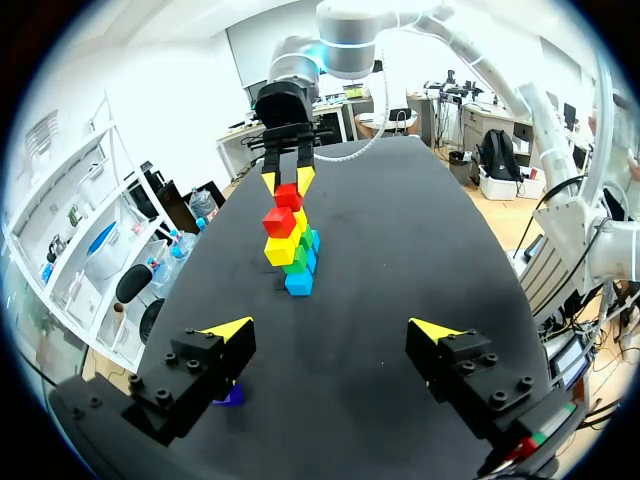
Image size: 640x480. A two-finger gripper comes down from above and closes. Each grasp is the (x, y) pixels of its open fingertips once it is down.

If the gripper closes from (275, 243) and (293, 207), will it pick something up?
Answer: Yes

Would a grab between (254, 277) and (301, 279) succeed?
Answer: No

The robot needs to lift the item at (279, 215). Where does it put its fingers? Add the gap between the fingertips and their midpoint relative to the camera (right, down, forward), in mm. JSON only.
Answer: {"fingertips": [[255, 234], [309, 217]], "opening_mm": 79, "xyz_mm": [-64, -25, 278]}

